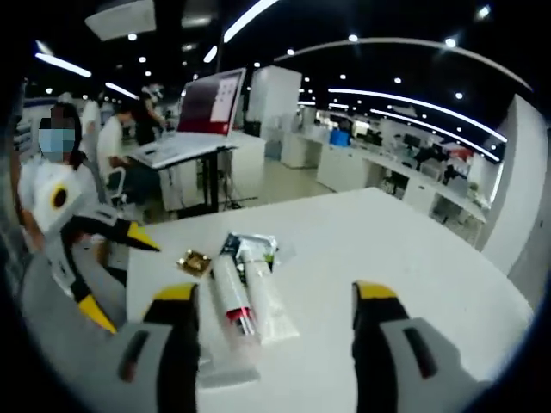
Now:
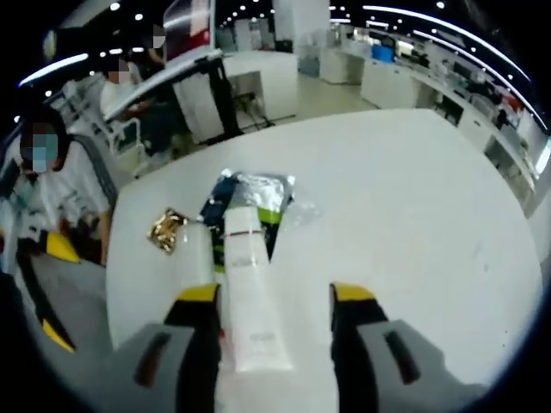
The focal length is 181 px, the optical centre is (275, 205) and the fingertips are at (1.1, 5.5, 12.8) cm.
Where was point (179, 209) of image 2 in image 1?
[198, 250]
